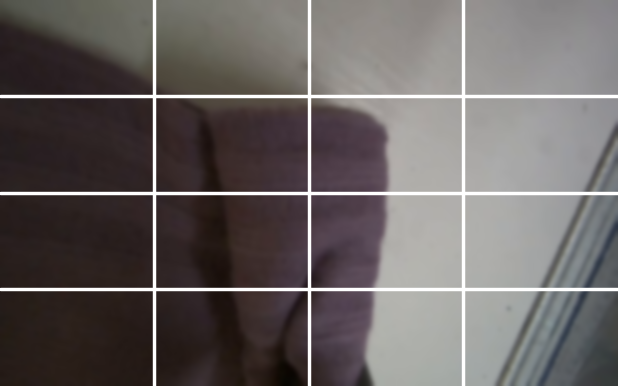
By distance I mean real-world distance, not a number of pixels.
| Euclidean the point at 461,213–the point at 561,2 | 0.106 m |
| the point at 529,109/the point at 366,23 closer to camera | The point at 366,23 |
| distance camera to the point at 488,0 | 0.108 m |
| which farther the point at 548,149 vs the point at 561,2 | The point at 548,149 |
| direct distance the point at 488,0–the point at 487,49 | 0.017 m |
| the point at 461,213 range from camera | 0.132 m |
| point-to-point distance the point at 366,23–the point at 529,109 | 0.105 m |
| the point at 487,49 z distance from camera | 0.114 m |
